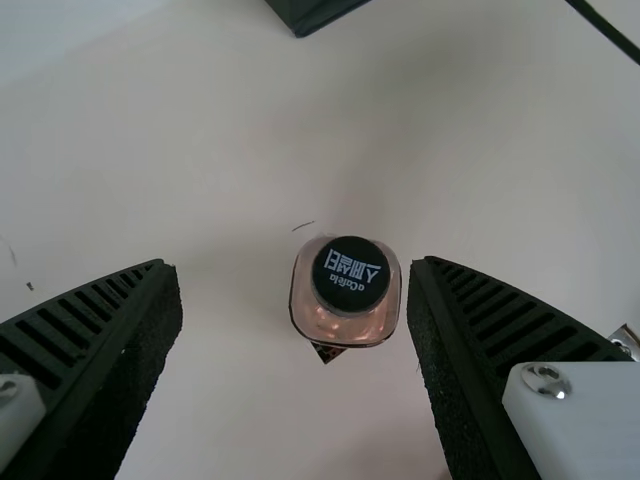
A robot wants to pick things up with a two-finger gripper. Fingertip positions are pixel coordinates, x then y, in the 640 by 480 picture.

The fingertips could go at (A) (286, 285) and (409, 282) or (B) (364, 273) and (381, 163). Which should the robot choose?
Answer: A

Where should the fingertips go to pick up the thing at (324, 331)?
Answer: [[333, 352], [349, 231]]

